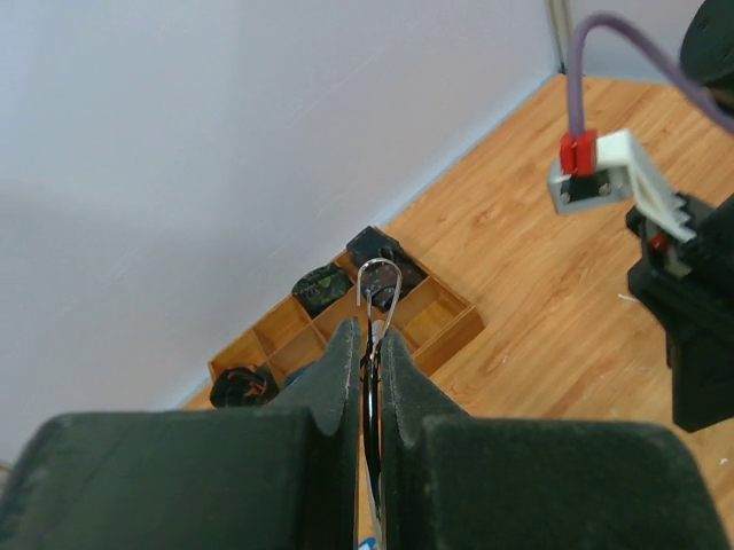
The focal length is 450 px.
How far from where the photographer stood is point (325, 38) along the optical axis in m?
0.640

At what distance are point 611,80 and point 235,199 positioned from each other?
0.672 m

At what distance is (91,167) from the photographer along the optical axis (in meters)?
0.561

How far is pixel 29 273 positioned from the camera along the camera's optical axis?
1.879 feet

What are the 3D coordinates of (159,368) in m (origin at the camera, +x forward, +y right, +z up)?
(0.722, -0.347, -0.145)

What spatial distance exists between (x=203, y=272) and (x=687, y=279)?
0.635m

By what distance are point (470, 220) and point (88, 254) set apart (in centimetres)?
55.3

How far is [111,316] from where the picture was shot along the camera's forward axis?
0.650 m

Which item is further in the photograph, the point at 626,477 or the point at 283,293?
the point at 283,293

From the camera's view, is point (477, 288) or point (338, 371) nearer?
point (338, 371)

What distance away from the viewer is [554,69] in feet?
2.910

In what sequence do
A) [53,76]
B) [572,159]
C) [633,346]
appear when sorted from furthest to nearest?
[53,76] > [633,346] > [572,159]

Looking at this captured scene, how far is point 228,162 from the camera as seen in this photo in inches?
25.42

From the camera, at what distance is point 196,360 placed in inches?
29.58

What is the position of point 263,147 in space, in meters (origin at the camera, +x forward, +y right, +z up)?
(0.661, -0.164, 0.195)

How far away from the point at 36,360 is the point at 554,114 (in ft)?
2.978

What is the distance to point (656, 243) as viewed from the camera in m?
0.221
